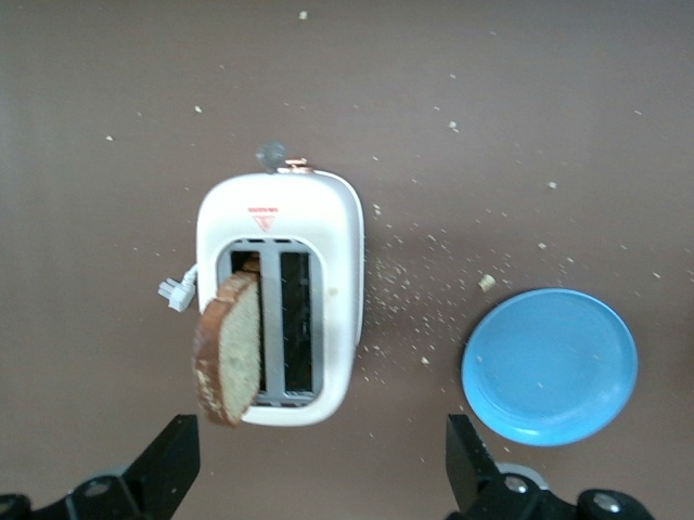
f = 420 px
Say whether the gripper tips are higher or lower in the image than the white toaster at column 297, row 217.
The gripper tips are lower in the image.
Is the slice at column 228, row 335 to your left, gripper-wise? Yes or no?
yes
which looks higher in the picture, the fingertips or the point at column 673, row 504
The fingertips are higher in the picture.
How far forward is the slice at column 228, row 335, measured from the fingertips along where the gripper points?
Something like 138mm.
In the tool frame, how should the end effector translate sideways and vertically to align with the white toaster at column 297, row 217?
The gripper should go 32mm left and 85mm up.
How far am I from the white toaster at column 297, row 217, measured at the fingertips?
About 199mm from the white toaster at column 297, row 217.
